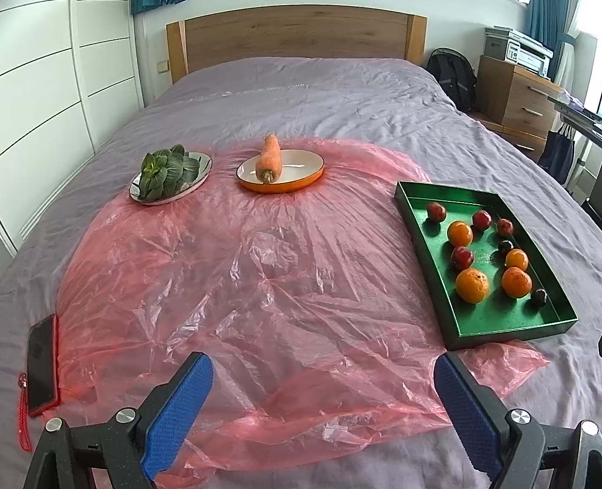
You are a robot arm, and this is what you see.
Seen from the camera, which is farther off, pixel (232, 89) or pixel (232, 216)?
pixel (232, 89)
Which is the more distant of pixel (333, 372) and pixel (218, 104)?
pixel (218, 104)
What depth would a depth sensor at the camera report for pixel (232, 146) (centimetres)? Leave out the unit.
65.2
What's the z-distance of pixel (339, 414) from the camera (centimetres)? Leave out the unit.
21.8
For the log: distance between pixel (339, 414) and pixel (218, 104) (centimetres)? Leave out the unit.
110.7
